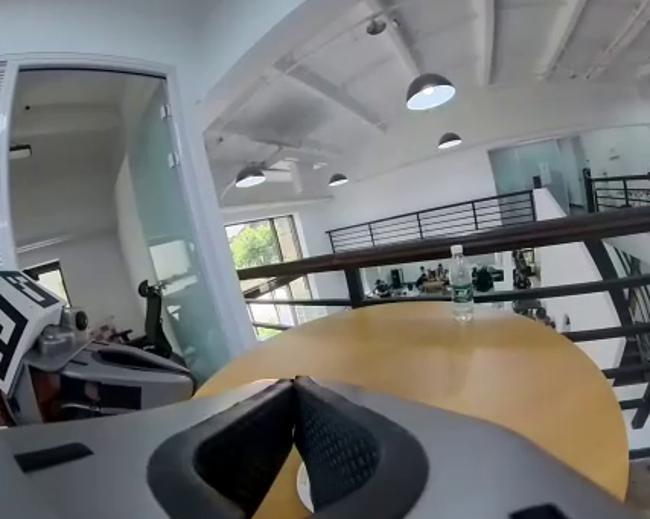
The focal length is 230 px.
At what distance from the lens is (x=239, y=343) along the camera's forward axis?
4.314ft

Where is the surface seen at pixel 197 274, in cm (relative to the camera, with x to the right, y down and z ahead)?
(-79.9, 9.5, 130.8)

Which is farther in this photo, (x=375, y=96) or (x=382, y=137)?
(x=382, y=137)

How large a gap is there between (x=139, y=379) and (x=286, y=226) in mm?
6758

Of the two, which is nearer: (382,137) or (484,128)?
(484,128)

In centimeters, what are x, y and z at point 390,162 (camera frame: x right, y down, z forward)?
(181.9, -265.0, 599.6)

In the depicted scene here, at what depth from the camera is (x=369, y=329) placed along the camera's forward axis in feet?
2.535

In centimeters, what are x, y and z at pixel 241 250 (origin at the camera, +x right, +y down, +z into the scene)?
(-206.3, -23.1, 543.6)

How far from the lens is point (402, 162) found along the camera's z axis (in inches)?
229.44

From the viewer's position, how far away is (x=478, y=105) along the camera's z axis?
4.485m

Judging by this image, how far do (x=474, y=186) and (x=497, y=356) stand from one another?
6.145 meters

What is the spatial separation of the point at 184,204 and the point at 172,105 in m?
0.652

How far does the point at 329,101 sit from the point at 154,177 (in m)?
3.714

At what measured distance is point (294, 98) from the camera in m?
3.573

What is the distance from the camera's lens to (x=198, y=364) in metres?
1.692

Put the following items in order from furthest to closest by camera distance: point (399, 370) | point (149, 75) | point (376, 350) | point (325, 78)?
point (325, 78), point (149, 75), point (376, 350), point (399, 370)

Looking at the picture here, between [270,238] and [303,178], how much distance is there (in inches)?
85.72

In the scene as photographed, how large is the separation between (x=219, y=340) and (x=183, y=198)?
92.1 cm

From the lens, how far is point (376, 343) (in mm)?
674

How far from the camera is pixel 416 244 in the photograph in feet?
2.829

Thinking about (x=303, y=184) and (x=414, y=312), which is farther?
(x=303, y=184)

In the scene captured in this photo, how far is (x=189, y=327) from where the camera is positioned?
5.237 ft

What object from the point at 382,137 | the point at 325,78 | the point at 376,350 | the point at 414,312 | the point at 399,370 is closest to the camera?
the point at 399,370
